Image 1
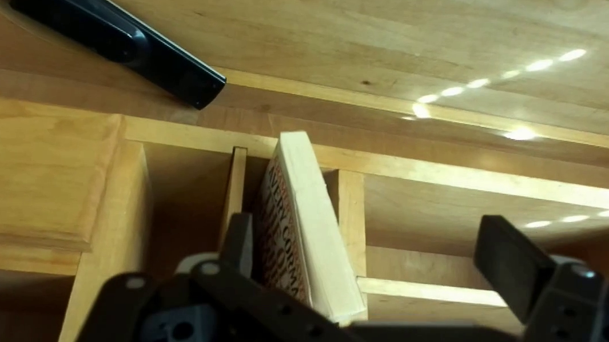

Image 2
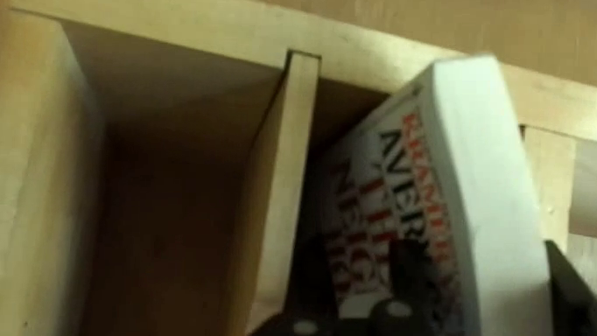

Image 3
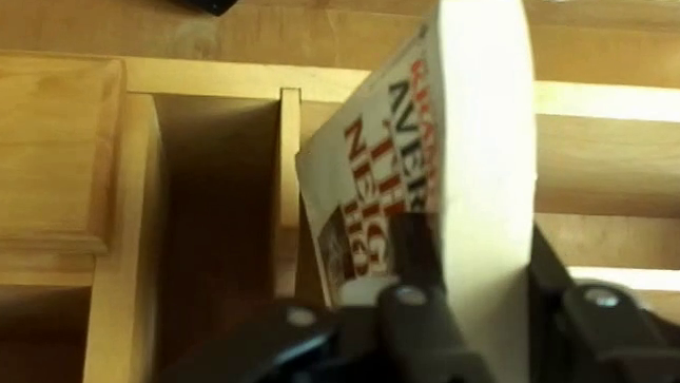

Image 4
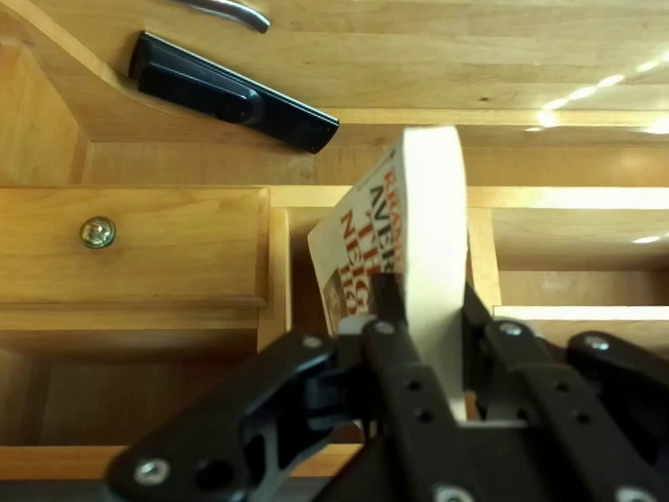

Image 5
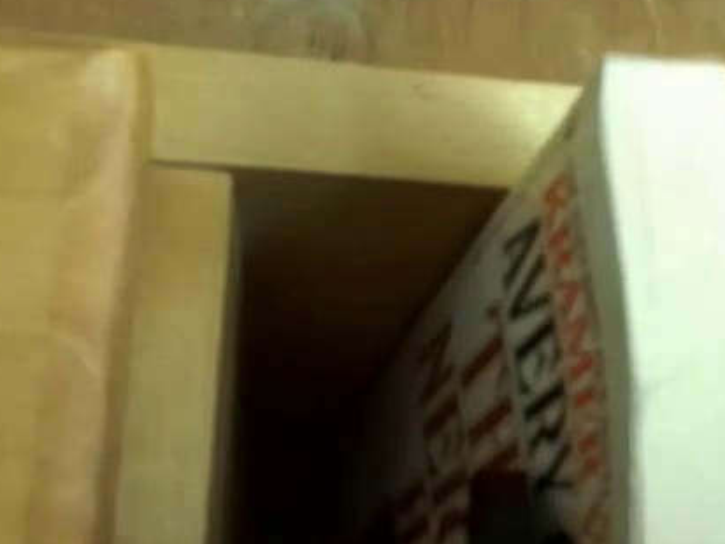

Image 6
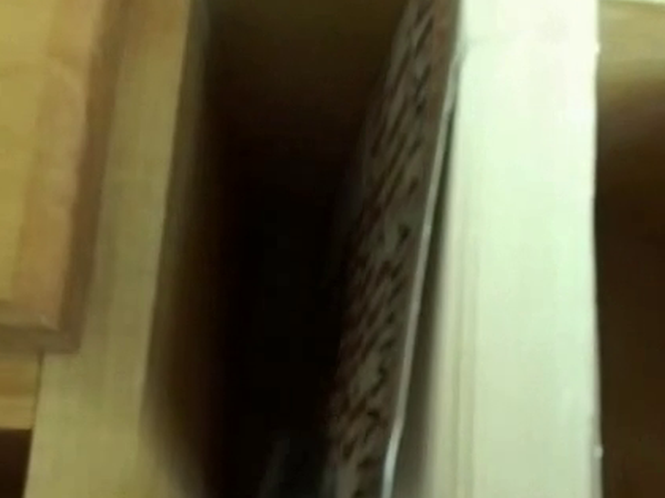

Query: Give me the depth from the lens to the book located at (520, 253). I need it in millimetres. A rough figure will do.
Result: 148 mm
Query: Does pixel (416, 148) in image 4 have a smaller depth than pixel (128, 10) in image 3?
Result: Yes
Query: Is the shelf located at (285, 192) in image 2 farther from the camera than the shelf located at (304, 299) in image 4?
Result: No
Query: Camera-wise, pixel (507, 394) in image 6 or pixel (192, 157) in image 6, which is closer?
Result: Pixel (507, 394) in image 6
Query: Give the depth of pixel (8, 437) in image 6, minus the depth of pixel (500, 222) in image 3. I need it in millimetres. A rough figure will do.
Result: 60 mm
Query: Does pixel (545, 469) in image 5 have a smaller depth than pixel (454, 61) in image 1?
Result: Yes
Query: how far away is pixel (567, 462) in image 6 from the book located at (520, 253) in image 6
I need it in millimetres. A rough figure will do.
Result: 27 mm
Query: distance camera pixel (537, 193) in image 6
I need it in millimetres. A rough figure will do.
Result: 150 mm
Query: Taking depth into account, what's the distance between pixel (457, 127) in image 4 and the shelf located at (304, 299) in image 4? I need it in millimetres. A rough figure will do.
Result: 235 mm
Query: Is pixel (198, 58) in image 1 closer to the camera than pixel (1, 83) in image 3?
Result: No
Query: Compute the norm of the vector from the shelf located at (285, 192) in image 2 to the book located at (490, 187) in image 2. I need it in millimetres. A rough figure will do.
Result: 56 mm
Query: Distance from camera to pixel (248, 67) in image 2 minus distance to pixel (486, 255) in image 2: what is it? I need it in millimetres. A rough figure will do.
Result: 46 mm
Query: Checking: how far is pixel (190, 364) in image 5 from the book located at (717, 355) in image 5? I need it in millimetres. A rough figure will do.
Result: 68 mm
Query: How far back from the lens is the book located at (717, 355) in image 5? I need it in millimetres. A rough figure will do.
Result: 135 mm
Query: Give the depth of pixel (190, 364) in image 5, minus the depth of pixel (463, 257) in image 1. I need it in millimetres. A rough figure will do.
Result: -274 mm
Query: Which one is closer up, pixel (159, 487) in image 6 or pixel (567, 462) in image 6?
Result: Pixel (567, 462) in image 6
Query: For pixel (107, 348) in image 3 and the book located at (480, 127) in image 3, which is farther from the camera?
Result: Pixel (107, 348) in image 3
